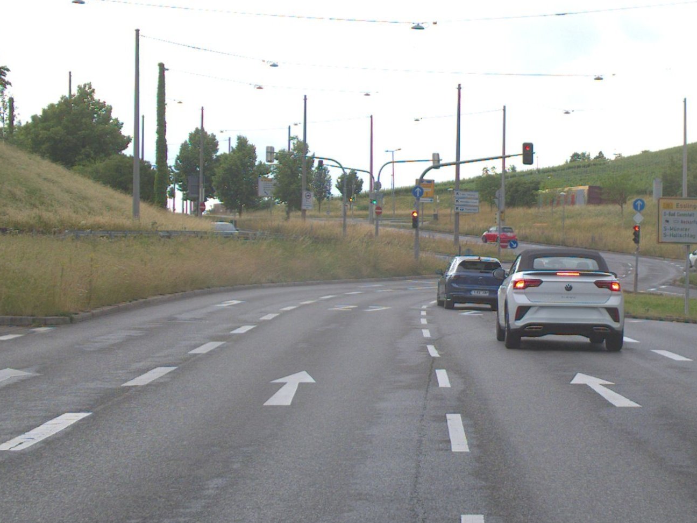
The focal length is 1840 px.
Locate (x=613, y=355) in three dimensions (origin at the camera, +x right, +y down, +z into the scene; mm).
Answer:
(3573, 1264, 24723)

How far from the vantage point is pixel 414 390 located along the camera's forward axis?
18161 millimetres

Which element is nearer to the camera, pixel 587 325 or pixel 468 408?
pixel 468 408

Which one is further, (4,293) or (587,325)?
(4,293)

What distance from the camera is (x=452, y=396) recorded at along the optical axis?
686 inches

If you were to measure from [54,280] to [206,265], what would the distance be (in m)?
18.7

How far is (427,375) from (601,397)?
317 cm

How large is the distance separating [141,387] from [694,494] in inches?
347

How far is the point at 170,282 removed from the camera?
4733cm

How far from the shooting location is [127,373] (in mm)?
20191

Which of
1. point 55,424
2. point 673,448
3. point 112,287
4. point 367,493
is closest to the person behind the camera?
point 367,493

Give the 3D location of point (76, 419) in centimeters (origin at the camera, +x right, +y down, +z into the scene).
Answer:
(-225, 130, 1531)

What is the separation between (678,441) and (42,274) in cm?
2281

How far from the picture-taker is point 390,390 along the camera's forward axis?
1821 centimetres

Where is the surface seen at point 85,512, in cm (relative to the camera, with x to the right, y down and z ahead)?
(-142, 135, 1004)

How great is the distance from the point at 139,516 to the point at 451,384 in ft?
30.4

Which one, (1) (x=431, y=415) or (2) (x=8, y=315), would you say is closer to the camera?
(1) (x=431, y=415)

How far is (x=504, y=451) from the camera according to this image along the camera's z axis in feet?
42.2

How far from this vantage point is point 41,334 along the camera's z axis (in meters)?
27.6

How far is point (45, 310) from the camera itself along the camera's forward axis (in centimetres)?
3286

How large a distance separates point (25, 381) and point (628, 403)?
250 inches

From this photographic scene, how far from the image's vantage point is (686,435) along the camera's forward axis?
14.0m

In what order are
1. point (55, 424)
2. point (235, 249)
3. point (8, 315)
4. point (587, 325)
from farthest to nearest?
point (235, 249) > point (8, 315) > point (587, 325) > point (55, 424)
